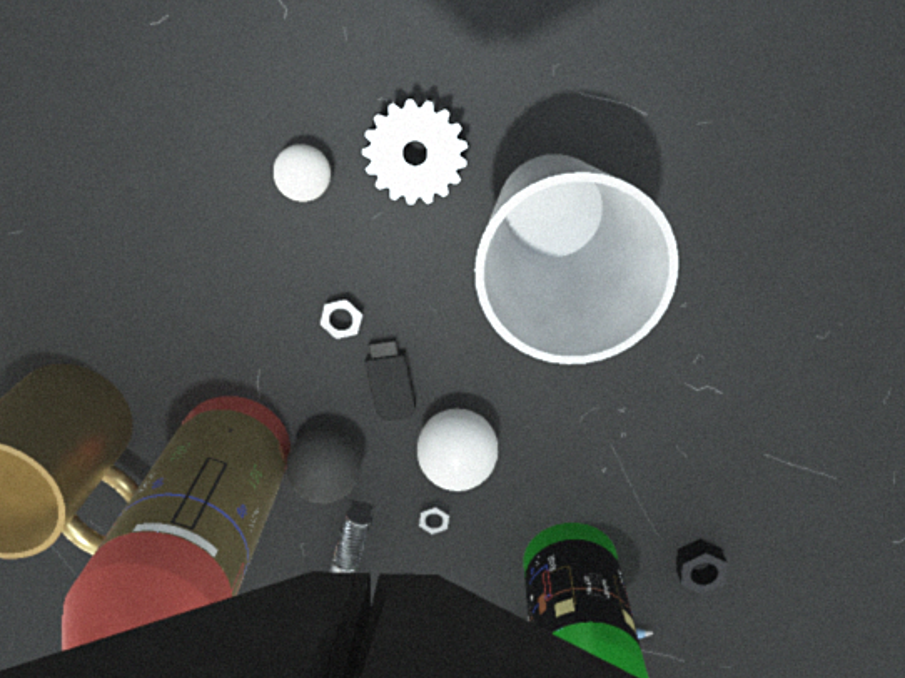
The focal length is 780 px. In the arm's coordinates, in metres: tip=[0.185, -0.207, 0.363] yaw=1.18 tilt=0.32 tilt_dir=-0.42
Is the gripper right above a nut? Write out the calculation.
Nut: pixel (338, 326)
Spot straight below the gripper: (443, 177)
Gap right in the picture ≈ -0.053 m
Gap up in the picture ≈ -0.084 m
Picture right, in the arm's axes = (cos(yaw), sin(yaw)) = (cos(1.18), sin(1.18)) = (0.381, 0.925)
Picture up, in the arm's axes = (-sin(yaw), cos(yaw)) = (-0.925, 0.381)
Move = gap right × picture right + gap up × picture up = -0.053 × (0.381, 0.925) + (-0.084) × (-0.925, 0.381) = (0.058, -0.081) m
Target = tip + move = (0.185, -0.207) + (0.058, -0.081) = (0.243, -0.288) m
Distance to move = √(0.058² + (-0.081)²) = 0.100 m
Lined up (within 0.02 m)? 0.100 ≥ 0.02, so no
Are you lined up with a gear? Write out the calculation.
Gear: pixel (408, 166)
Spot straight below the gripper: (443, 177)
Gap right in the picture ≈ -0.016 m
Gap up in the picture ≈ 0.004 m
Picture right, in the arm's axes = (cos(yaw), sin(yaw)) = (cos(1.18), sin(1.18)) = (0.381, 0.925)
Picture up, in the arm's axes = (-sin(yaw), cos(yaw)) = (-0.925, 0.381)
Move = gap right × picture right + gap up × picture up = -0.016 × (0.381, 0.925) + 0.004 × (-0.925, 0.381) = (-0.010, -0.013) m
Target = tip + move = (0.185, -0.207) + (-0.010, -0.013) = (0.175, -0.220) m
Distance to move = √((-0.010)² + (-0.013)²) = 0.016 m
Lined up (within 0.02 m)? 0.016 < 0.02, so yes
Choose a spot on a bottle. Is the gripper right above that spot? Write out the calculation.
Bottle: pixel (184, 523)
Spot straight below the gripper: (443, 177)
Gap right in the picture ≈ -0.103 m
Gap up in the picture ≈ -0.132 m
Picture right, in the arm's axes = (cos(yaw), sin(yaw)) = (cos(1.18), sin(1.18)) = (0.381, 0.925)
Picture up, in the arm's axes = (-sin(yaw), cos(yaw)) = (-0.925, 0.381)
Move = gap right × picture right + gap up × picture up = -0.103 × (0.381, 0.925) + (-0.132) × (-0.925, 0.381) = (0.083, -0.146) m
Target = tip + move = (0.185, -0.207) + (0.083, -0.146) = (0.268, -0.353) m
Distance to move = √(0.083² + (-0.146)²) = 0.168 m
Lined up (within 0.02 m)? 0.168 ≥ 0.02, so no
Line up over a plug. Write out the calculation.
Plug: pixel (389, 379)
Spot straight below the gripper: (443, 177)
Gap right in the picture ≈ -0.026 m
Gap up in the picture ≈ -0.112 m
Picture right, in the arm's axes = (cos(yaw), sin(yaw)) = (cos(1.18), sin(1.18)) = (0.381, 0.925)
Picture up, in the arm's axes = (-sin(yaw), cos(yaw)) = (-0.925, 0.381)
Move = gap right × picture right + gap up × picture up = -0.026 × (0.381, 0.925) + (-0.112) × (-0.925, 0.381) = (0.094, -0.067) m
Target = tip + move = (0.185, -0.207) + (0.094, -0.067) = (0.279, -0.274) m
Distance to move = √(0.094² + (-0.067)²) = 0.115 m
Lined up to begin with (within 0.02 m)? 0.115 ≥ 0.02, so no
